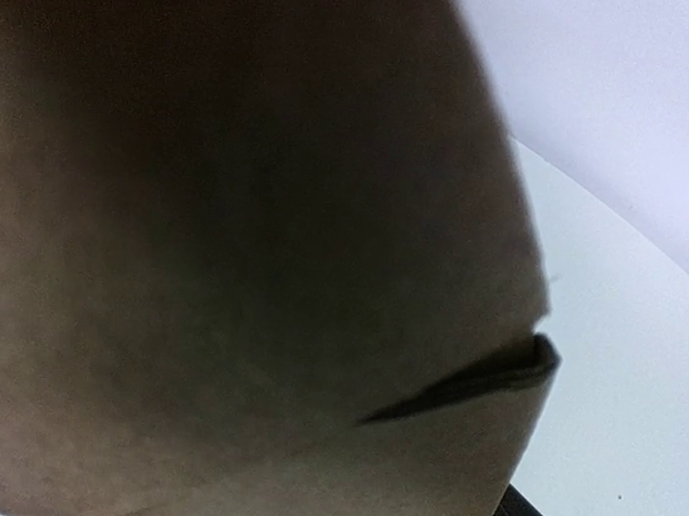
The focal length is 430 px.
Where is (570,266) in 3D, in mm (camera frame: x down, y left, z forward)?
(8, -209, 364)

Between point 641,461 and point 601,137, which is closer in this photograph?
point 641,461

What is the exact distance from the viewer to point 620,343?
0.308 metres

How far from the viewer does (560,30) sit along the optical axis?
0.442 metres

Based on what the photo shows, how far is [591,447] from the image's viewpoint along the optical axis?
0.240 meters

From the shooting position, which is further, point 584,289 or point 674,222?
point 674,222

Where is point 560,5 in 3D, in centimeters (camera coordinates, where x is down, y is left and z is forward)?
(-31.1, -26.8, 42.5)

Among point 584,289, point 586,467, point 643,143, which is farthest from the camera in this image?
point 643,143

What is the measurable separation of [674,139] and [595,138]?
0.106 metres

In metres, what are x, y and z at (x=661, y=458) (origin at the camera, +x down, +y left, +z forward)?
(0.148, -0.237, 0.237)

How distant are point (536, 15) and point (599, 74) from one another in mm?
110

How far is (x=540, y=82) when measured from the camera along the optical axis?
0.496 metres

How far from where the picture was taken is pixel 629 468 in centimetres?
23.0

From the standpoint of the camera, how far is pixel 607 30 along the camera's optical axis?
396 mm

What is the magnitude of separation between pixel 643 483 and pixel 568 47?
477 mm

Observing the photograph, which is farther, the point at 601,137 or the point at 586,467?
the point at 601,137

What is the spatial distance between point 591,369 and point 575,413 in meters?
0.046

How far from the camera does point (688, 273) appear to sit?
1.401 feet

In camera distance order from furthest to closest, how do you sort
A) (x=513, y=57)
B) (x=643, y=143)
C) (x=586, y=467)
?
(x=513, y=57) > (x=643, y=143) > (x=586, y=467)

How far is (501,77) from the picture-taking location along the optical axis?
537mm

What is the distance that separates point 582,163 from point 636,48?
0.169 m

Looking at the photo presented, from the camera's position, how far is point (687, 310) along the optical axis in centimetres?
35.5

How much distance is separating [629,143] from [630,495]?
40.1 centimetres
